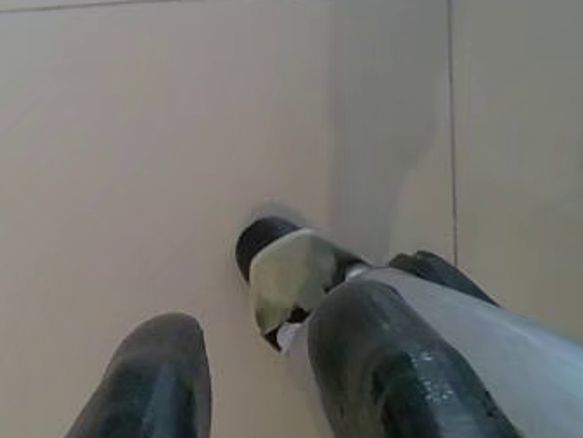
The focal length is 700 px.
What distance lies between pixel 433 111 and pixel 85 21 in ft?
1.103

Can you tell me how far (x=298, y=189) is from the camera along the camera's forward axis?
65.9cm

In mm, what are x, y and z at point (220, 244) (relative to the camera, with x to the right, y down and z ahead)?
(-69, 25, 654)

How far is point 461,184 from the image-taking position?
0.675 m

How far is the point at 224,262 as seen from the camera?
654mm

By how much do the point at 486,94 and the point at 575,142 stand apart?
91mm

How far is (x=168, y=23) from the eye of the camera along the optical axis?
649 millimetres

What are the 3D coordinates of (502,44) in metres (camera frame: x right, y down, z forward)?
(0.190, -0.159, 0.670)

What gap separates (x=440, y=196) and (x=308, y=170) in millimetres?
124

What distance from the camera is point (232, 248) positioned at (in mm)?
651

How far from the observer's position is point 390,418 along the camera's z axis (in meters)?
0.068

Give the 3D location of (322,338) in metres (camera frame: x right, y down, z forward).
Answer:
(0.004, 0.016, 0.094)

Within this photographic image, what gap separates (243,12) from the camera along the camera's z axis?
0.651 meters

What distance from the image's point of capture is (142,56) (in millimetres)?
649

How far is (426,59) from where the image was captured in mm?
661

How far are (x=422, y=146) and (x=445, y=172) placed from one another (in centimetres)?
3.2

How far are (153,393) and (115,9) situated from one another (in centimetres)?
63.4
